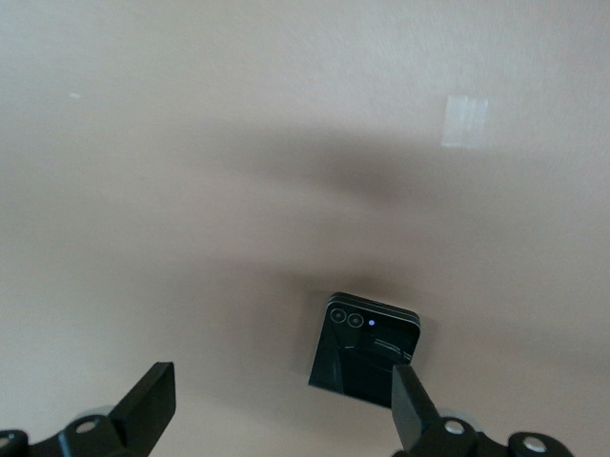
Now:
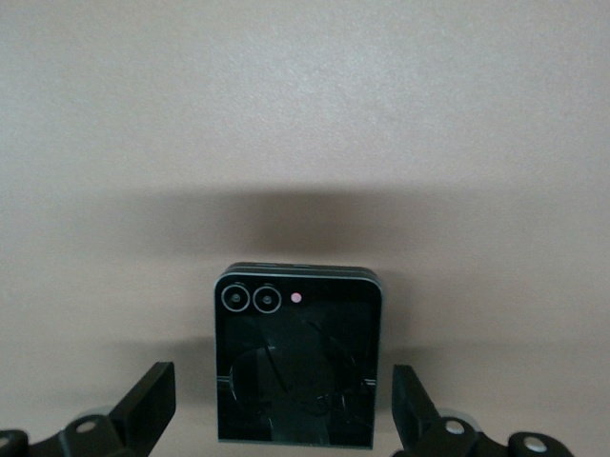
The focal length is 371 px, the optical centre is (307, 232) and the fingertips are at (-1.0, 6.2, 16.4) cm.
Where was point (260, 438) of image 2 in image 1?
[334, 389]
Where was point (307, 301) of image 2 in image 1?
[377, 325]
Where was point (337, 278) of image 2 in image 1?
[397, 318]
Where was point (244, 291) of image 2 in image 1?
[343, 313]
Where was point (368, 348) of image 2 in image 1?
[405, 358]
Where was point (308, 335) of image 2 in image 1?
[374, 343]
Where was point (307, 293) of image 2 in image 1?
[378, 321]
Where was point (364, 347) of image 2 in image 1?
[403, 357]
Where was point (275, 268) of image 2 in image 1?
[363, 302]
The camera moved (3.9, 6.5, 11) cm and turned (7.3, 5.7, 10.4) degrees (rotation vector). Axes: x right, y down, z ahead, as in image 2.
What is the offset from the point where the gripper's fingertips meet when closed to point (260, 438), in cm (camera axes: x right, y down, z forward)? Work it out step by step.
Match in image 1: (334, 389)
Lens distortion: small
Corrected for the turn = (334, 389) rotated by (-7.3, -5.7, -10.4) degrees = (332, 442)
Parallax in x = 332 - 260 = 72 px
Pixels from centre = 332 - 307 = 25 px
Depth = (focal length * move right - pixels from centre * move ahead) / parallax = (371 * 3.9 - 25 * 11) / 72 = (1446.9 - 275) / 72 = 1171.9 / 72 = 16.3 cm
Right of the camera = (x - centre x) * depth / focal length = (260 - 307) * 16.3 / 371 = -2.1 cm
Down from the camera = (y - centre y) * depth / focal length = (438 - 232) * 16.3 / 371 = 9.1 cm
From the fingertips = (right, down, depth) - fingertips = (-2.1, 9.1, 16.3) - (-1.0, 6.2, 16.4) = (-1.1, 2.9, -0.1) cm
If I closed now, would that point be between the fingertips? no
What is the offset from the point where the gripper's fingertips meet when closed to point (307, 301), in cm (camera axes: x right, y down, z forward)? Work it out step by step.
Match in image 1: (377, 325)
Lens distortion: small
Corrected for the turn = (377, 325) rotated by (-7.3, -5.7, -10.4) degrees = (362, 364)
Parallax in y = 364 - 301 = 63 px
Pixels from centre = 364 - 232 = 132 px
Depth = (focal length * move down - pixels from centre * move ahead) / parallax = (371 * 6.5 - 132 * 11) / 63 = (2411.5 - 1452) / 63 = 959.5 / 63 = 15.2 cm
Right of the camera = (x - centre x) * depth / focal length = (307 - 307) * 15.2 / 371 = 0.0 cm
Down from the camera = (y - centre y) * depth / focal length = (301 - 232) * 15.2 / 371 = 2.8 cm
From the fingertips = (right, down, depth) - fingertips = (0.0, 2.8, 15.2) - (-1.0, 6.2, 16.4) = (1.0, -3.4, -1.2) cm
If I closed now, would that point be between the fingertips? no
